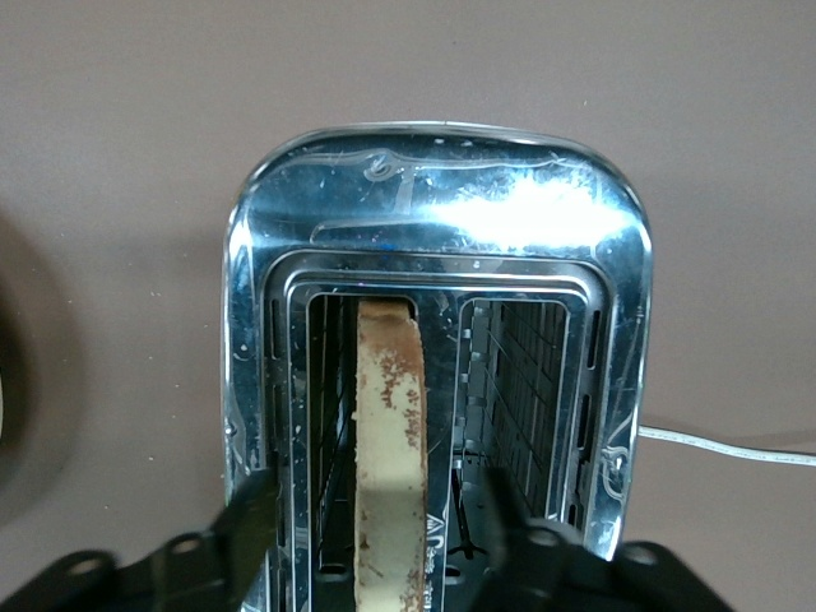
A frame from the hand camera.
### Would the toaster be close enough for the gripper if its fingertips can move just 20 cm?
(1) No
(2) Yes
2

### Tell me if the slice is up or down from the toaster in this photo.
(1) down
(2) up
1

